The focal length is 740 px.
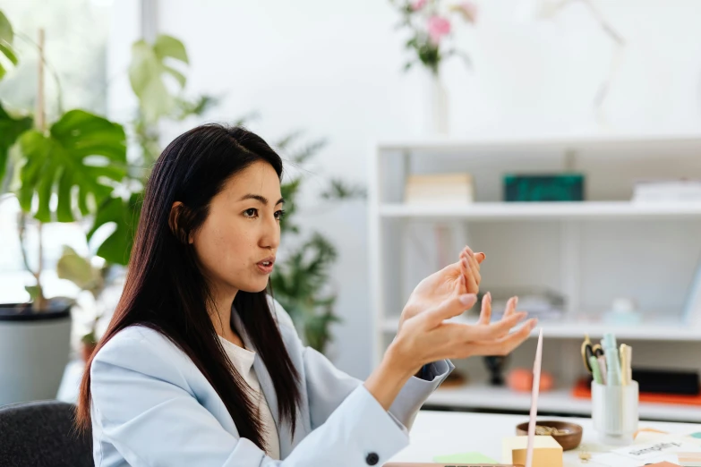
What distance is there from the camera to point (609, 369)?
126cm

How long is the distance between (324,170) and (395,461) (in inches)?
73.5

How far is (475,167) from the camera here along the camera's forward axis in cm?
281

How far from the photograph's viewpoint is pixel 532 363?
2793 millimetres

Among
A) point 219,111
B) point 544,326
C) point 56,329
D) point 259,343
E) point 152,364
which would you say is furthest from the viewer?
point 219,111

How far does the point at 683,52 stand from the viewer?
2617mm

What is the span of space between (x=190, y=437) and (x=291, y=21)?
7.78 ft

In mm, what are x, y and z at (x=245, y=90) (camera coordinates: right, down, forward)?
(-433, -590, 3047)

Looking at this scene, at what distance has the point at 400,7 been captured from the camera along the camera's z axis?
8.75 feet

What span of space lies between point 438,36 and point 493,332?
1.88 meters

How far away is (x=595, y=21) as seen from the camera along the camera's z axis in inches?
106

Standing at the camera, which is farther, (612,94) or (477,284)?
(612,94)

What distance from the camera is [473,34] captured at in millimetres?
2785

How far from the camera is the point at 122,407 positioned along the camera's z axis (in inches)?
37.3

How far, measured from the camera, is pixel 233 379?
1.09 metres

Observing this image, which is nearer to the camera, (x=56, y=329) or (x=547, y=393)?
(x=56, y=329)

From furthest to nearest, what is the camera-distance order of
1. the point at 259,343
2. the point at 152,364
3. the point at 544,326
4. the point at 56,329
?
the point at 544,326
the point at 56,329
the point at 259,343
the point at 152,364

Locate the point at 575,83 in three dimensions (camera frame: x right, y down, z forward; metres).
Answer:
(0.83, -0.55, 2.71)

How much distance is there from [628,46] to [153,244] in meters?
2.16

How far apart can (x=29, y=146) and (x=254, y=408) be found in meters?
1.12

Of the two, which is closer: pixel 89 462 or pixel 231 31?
pixel 89 462

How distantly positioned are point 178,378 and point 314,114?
2.11 metres

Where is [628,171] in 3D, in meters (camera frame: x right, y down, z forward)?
(1.01, -0.23, 2.69)
